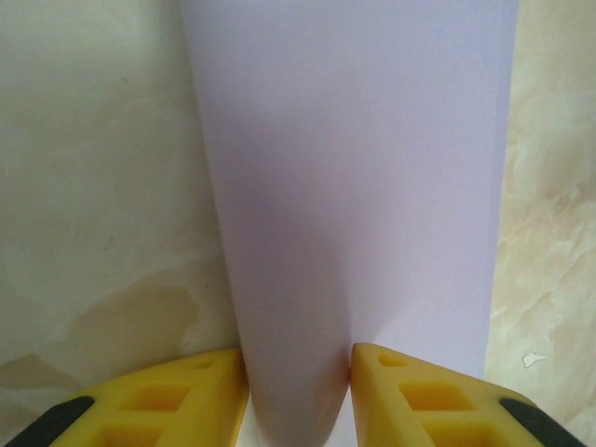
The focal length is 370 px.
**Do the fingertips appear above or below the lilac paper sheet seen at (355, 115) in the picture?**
below

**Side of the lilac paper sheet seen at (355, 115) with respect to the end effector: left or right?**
right

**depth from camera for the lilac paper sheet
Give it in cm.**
8.4 centimeters

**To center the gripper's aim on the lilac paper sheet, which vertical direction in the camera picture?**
up

